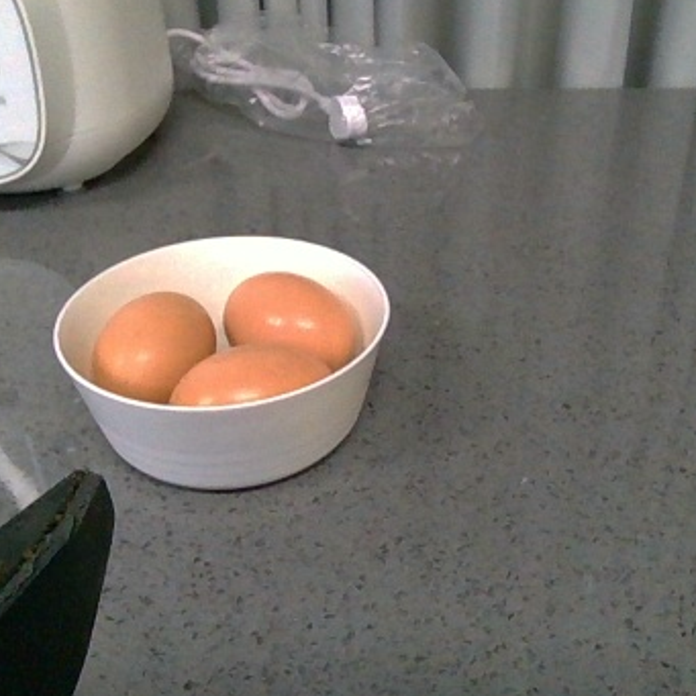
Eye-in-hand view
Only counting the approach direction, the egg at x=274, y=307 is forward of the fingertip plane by 0.19 m.
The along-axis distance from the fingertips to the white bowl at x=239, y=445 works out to 0.12 m.
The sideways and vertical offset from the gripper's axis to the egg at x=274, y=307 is 0.04 m to the left and 0.08 m down.
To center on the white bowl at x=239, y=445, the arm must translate left.
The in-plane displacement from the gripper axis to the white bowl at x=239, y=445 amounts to 0.05 m to the left and 0.09 m down.
